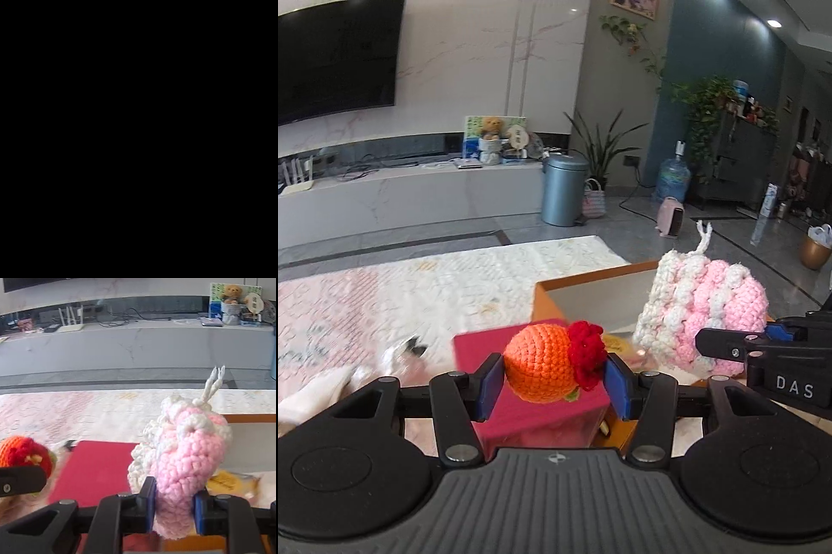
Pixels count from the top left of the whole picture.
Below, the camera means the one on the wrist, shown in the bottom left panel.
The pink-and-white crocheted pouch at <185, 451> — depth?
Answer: ~0.11 metres
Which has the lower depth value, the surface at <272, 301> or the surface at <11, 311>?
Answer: The surface at <272, 301>
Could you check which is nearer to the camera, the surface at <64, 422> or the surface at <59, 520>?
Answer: The surface at <59, 520>
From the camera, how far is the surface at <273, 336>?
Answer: ~1.65 metres
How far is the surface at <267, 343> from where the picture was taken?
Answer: ~1.68 metres
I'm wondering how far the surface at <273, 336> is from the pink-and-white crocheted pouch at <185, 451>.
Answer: ~1.88 metres
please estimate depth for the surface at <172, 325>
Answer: ~1.79 metres
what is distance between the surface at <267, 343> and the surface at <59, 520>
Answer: ~1.93 metres
